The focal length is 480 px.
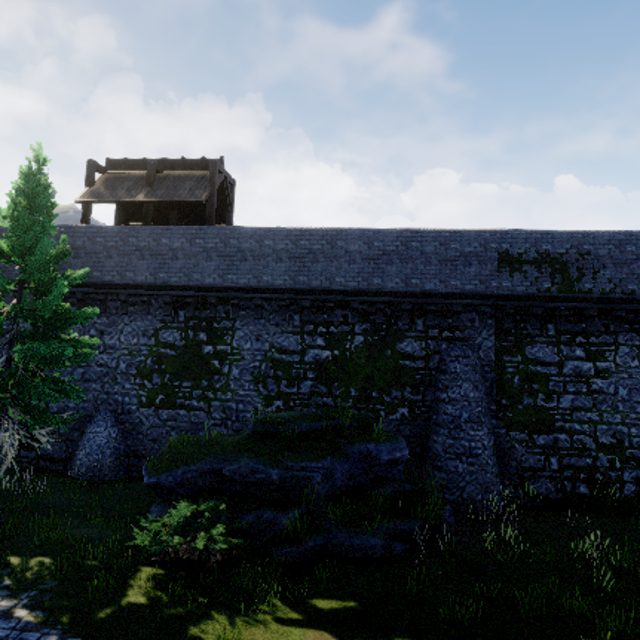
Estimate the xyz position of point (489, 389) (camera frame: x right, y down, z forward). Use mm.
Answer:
(6556, 2631, 18978)

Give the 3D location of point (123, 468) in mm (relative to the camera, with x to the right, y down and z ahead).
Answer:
(-8177, 6095, 20195)

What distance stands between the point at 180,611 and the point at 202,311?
1210cm

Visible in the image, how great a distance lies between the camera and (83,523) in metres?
14.6

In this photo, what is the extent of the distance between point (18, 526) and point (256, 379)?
9.14 m

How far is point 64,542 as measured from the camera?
1278cm

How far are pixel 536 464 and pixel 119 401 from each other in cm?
1693

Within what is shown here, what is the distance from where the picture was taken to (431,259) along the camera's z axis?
1886cm

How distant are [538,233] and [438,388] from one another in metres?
7.14

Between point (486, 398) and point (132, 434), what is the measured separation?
14409 millimetres

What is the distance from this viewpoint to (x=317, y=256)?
19324 mm

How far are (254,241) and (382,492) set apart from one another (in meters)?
10.8

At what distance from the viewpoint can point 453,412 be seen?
18006mm

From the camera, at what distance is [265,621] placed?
1027 cm

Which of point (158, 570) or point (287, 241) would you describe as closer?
point (158, 570)

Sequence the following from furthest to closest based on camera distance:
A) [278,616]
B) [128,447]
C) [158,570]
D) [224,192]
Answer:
1. [224,192]
2. [128,447]
3. [158,570]
4. [278,616]

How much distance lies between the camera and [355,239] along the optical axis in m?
19.2

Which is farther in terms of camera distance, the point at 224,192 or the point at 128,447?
the point at 224,192

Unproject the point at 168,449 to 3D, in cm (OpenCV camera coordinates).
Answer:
(-492, 412, 1571)

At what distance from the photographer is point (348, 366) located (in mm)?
19552

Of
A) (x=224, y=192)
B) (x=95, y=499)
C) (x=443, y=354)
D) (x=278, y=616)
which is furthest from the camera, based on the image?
(x=224, y=192)

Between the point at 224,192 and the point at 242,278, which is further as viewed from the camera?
the point at 224,192

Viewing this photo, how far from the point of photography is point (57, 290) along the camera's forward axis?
41.0ft
